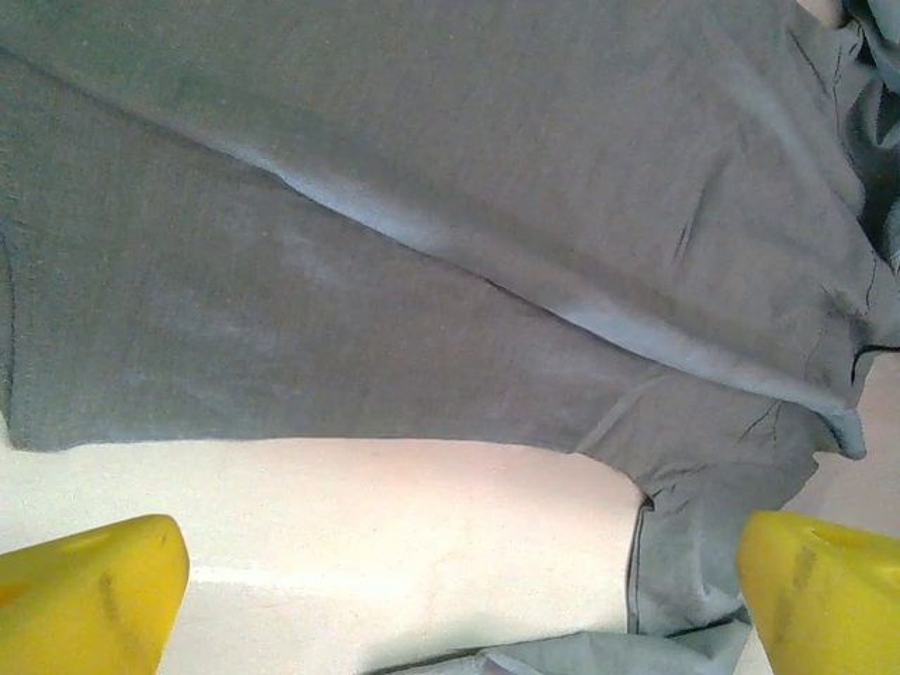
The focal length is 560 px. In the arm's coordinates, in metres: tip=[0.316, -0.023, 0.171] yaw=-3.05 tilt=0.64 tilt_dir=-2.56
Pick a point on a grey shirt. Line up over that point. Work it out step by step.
Grey shirt: at (422, 211)
Where the gripper would land: (247, 375)
Gap right in the image: about 0.081 m
Gap up in the image: about 0.065 m
Image right, in the arm's axes = (cos(yaw), sin(yaw)) = (cos(-3.05), sin(-3.05)) = (-0.996, -0.091)
Image up, in the arm's axes = (-sin(yaw), cos(yaw)) = (0.091, -0.996)
Move = gap right * image right + gap up * image up = 0.081 * (-0.996, -0.091) + 0.065 * (0.091, -0.996) = (-0.075, -0.072) m
New position = tip + move = (0.316, -0.023) + (-0.075, -0.072) = (0.241, -0.095) m
Length of the move = sqrt((-0.075)^2 + (-0.072)^2) = 0.104 m
Lined up to begin with (within 0.02 m)? 0.104 >= 0.02, so no
